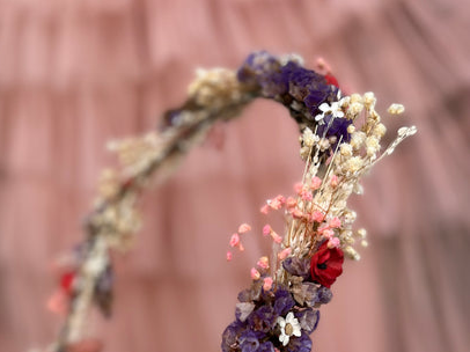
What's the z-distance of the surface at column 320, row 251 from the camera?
37.2 centimetres
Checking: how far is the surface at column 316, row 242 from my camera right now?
38.3 centimetres
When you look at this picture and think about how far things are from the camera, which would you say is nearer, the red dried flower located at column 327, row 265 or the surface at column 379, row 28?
The red dried flower located at column 327, row 265
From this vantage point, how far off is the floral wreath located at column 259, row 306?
38.4 centimetres
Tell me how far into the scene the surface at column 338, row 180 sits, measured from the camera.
38.2 centimetres
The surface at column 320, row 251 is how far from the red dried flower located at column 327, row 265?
0.7 centimetres
